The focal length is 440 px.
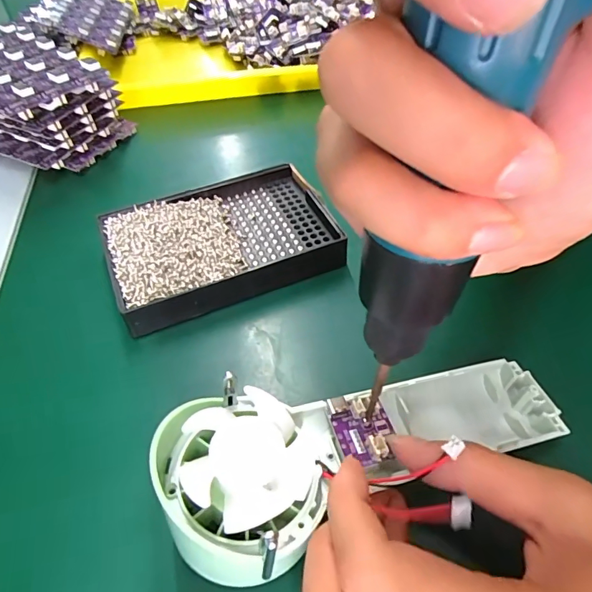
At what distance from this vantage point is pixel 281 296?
0.270 metres

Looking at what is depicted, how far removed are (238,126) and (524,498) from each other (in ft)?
1.190

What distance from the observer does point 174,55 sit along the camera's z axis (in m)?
0.506

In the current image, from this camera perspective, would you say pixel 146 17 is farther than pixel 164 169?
Yes

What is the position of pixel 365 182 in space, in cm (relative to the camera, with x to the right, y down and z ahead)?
(1.6, -2.6, 10.0)

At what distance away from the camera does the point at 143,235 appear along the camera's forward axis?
0.880ft

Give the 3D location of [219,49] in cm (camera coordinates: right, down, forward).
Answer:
(-8.4, -27.1, 48.4)

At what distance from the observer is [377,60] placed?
8.5 cm

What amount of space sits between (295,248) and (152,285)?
88mm

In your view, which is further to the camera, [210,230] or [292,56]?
[292,56]

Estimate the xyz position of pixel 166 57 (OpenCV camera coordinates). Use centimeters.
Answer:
(-14.9, -27.4, 50.4)

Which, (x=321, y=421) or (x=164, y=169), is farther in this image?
(x=164, y=169)

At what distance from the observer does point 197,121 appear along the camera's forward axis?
1.329ft

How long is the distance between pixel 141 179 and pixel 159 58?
23.6 cm

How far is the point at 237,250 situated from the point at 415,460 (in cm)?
16.3

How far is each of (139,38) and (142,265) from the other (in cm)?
39.3

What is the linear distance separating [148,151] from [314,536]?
0.329m

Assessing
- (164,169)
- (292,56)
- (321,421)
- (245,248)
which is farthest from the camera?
(292,56)

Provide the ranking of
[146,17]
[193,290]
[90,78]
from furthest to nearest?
[146,17] → [90,78] → [193,290]

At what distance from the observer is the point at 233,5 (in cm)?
49.0

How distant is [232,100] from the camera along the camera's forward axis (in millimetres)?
420

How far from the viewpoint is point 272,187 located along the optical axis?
31.3 cm

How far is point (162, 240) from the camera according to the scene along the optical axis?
26.8 centimetres
